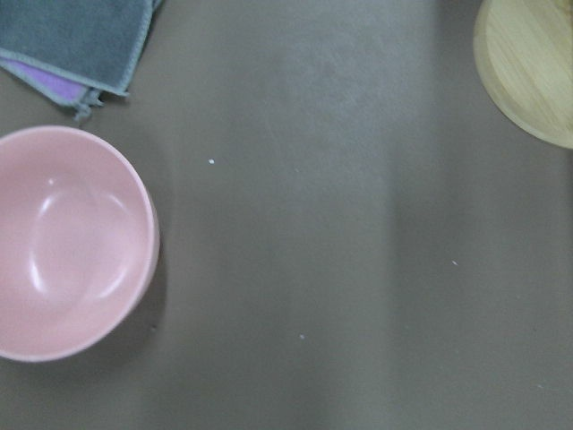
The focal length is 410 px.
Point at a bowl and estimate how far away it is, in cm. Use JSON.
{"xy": [81, 230], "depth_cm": 29.7}
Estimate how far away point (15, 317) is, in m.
0.269
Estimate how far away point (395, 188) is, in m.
0.290
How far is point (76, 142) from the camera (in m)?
0.269
